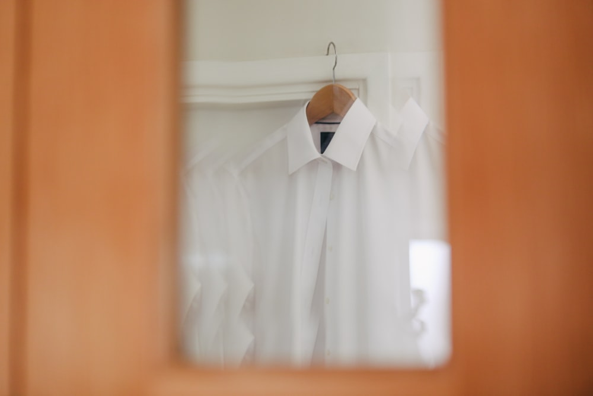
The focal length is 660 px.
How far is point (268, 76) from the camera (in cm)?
109.5
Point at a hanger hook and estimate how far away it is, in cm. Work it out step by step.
Pixel: (334, 62)
Edge pixels: (331, 41), (335, 83)
Span in pixels = √((335 - 331)² + (83 - 41)²) = 42 px
Real span ≈ 7.7 cm
Distance = focal length · real span / span in pixels = 660 · 7.7 / 42 = 121.0 cm
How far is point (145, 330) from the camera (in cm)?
93.8
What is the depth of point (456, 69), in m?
0.932
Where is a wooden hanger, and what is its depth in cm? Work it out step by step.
Pixel: (330, 98)
Edge pixels: (312, 124), (335, 44)
Span in pixels = √((335 - 312)² + (124 - 44)²) = 83 px
Real span ≈ 16.4 cm
Distance = focal length · real span / span in pixels = 660 · 16.4 / 83 = 130.4 cm
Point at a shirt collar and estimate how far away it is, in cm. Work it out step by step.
Pixel: (339, 142)
Edge pixels: (288, 149), (373, 126)
Span in pixels = √((373 - 288)² + (149 - 126)²) = 88 px
Real span ≈ 18.2 cm
Distance = focal length · real span / span in pixels = 660 · 18.2 / 88 = 136.5 cm
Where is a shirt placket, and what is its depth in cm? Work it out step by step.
Pixel: (314, 257)
Edge pixels: (302, 362), (323, 159)
Span in pixels = √((323 - 302)² + (362 - 159)²) = 204 px
Real span ≈ 36.7 cm
Distance = focal length · real span / span in pixels = 660 · 36.7 / 204 = 118.7 cm
